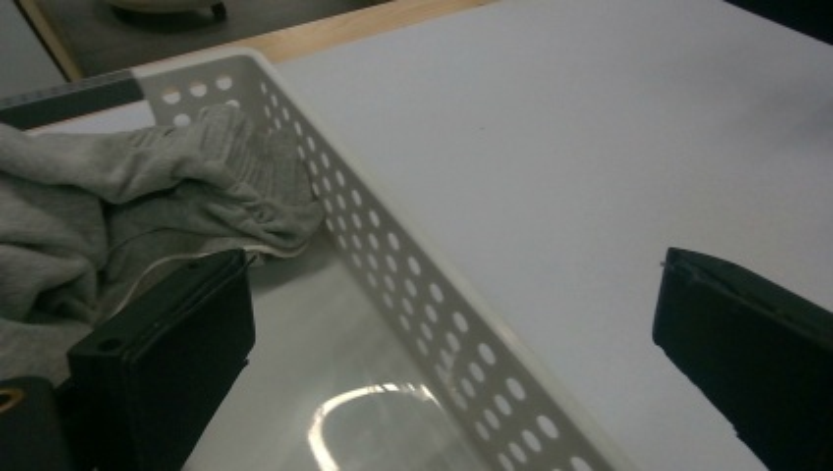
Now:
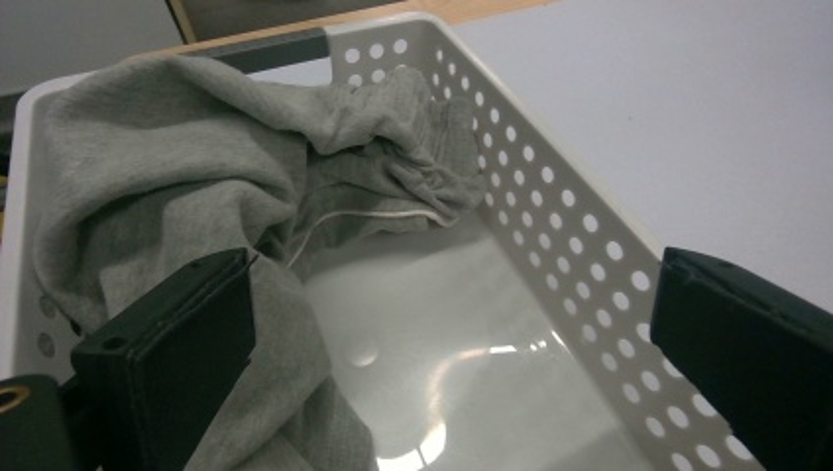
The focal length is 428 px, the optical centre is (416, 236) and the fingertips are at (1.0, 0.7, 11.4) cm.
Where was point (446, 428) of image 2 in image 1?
out of view
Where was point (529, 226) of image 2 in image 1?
[360, 248]
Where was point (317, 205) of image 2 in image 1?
[139, 253]
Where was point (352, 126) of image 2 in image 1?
[147, 171]
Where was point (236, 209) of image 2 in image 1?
out of view
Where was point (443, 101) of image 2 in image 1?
[270, 132]
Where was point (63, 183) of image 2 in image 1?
out of view
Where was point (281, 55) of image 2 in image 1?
[85, 103]
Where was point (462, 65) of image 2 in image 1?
[280, 97]
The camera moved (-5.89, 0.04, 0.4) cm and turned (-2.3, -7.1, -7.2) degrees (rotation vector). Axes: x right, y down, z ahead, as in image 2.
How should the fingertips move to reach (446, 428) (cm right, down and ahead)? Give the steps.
Match in image 1: out of view, so can't triangulate
Estimated depth ≈ 19.5 cm
Right of the camera = (x - centre x) * depth / focal length = (446 - 416) * 19.5 / 428 = 1.4 cm
Down from the camera = (y - centre y) * depth / focal length = (428 - 236) * 19.5 / 428 = 8.7 cm
From the fingertips = (right, down, depth) - fingertips = (1.4, 8.7, 19.5) - (1.0, 0.7, 11.4) = (0.4, 8.0, 8.1) cm
If I closed now, would that point be between the fingertips? no
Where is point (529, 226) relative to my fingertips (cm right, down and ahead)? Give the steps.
Match in image 1: (360, 248)
Lens distortion: small
With the camera's turn undone = (360, 248) rotated by (2.3, 7.1, 7.2) degrees = (413, 227)
Shift in x = 413 - 529 = -116 px
Pixels from centre = 413 - 416 = -3 px
Depth = (focal length * move right - pixels from centre * move ahead) / shift = (428 * (-5.89) - (-3) * 0.4) / (-116) = (-2520.92 - (-1.2)) / (-116) = -2519.72 / (-116) = 21.7 cm
Right of the camera = (x - centre x) * depth / focal length = (529 - 416) * 21.7 / 428 = 5.7 cm
Down from the camera = (y - centre y) * depth / focal length = (226 - 236) * 21.7 / 428 = -0.5 cm
From the fingertips = (right, down, depth) - fingertips = (5.7, -0.5, 21.7) - (1.0, 0.7, 11.4) = (4.7, -1.2, 10.3) cm
If I closed now, would that point be between the fingertips? no
